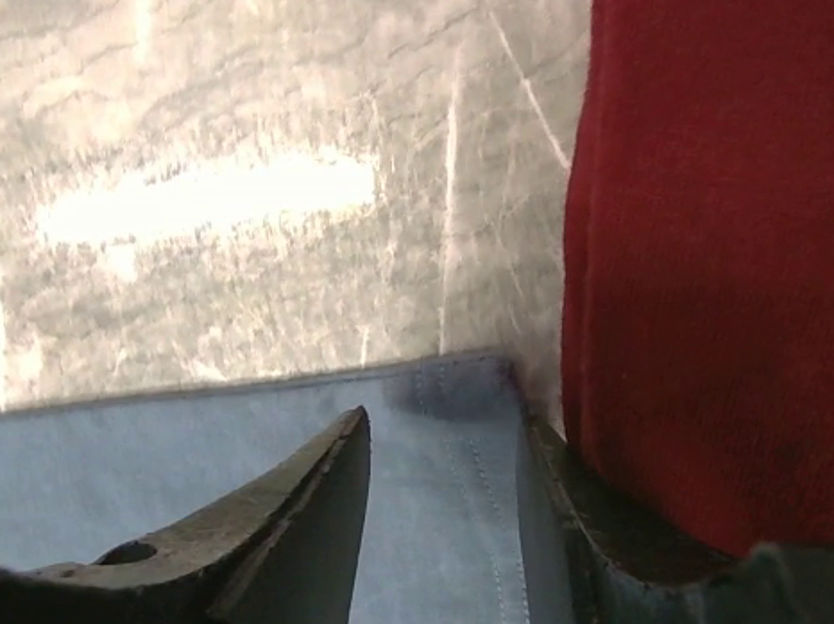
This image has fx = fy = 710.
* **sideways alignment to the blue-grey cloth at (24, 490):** Left: 12 cm
